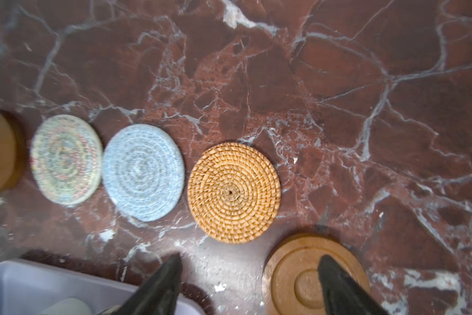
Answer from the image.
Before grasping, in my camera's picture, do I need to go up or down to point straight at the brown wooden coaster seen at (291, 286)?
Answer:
Nudge it down.
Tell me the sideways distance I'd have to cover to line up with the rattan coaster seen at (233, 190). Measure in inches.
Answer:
Around 0.5in left.
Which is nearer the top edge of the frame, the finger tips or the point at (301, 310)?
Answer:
The finger tips are closer to the top edge than the point at (301, 310).
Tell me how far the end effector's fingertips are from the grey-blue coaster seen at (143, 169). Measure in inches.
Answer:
6.9in.
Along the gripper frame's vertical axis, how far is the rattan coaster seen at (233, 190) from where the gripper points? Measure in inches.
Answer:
The gripper should go 1.2in down.
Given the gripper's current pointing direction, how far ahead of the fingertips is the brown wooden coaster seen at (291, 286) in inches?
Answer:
The brown wooden coaster seen at (291, 286): 2.1in.
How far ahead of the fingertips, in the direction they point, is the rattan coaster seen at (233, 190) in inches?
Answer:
Estimated 4.1in.
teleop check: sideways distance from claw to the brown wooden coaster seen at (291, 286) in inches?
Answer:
Just about 2.0in right.
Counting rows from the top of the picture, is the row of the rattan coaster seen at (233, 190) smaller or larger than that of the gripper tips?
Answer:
The row number is smaller for the rattan coaster seen at (233, 190).
